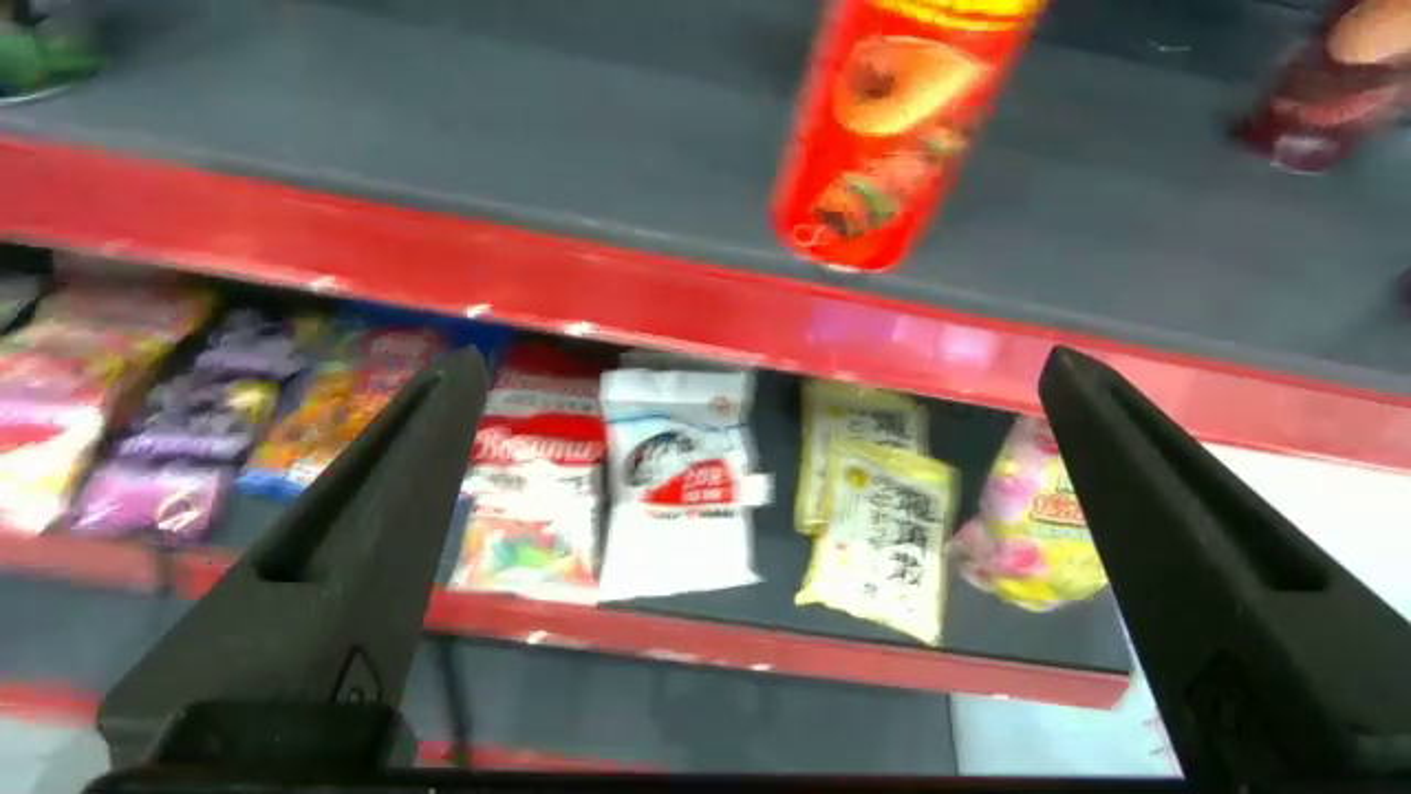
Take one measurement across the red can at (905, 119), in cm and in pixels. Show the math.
Actual size ≈ 6.6 cm
Edge pixels: (810, 69), (964, 150)
Apparent size = √((964 - 810)² + (150 - 69)²) = 174 px
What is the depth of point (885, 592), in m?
0.675
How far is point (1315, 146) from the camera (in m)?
0.447
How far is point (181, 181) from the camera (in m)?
0.293
